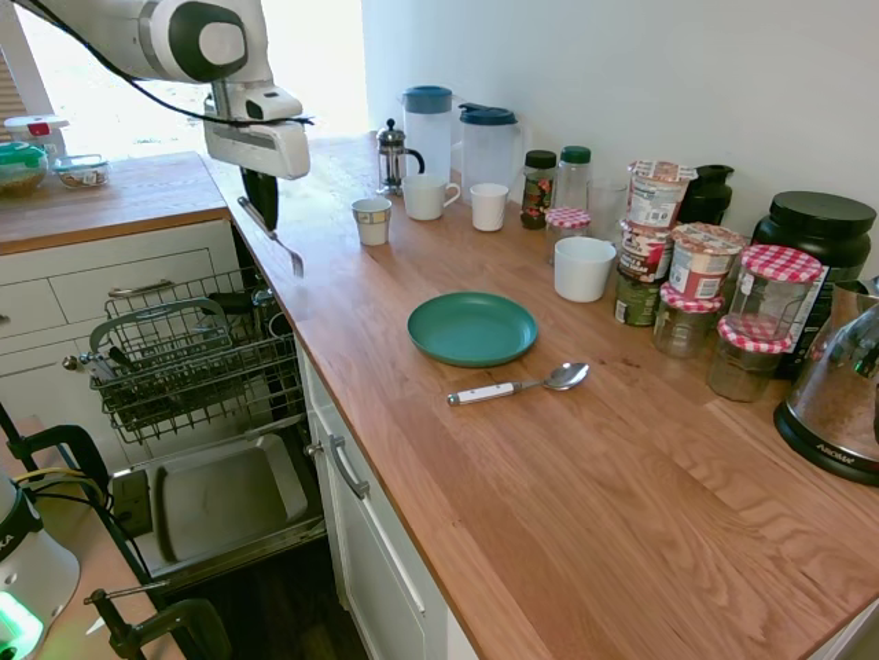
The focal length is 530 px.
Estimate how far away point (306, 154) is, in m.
0.748
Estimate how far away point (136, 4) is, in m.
0.613
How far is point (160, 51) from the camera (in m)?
0.608
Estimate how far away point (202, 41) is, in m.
0.615
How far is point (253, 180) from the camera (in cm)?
81.3
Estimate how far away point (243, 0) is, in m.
0.664
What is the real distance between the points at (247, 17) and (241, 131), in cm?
15.2
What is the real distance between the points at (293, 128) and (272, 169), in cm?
6.9
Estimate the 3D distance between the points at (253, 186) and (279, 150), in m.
0.118
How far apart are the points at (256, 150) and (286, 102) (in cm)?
8.9
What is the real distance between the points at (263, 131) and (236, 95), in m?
0.053
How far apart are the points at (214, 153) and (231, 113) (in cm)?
12.8
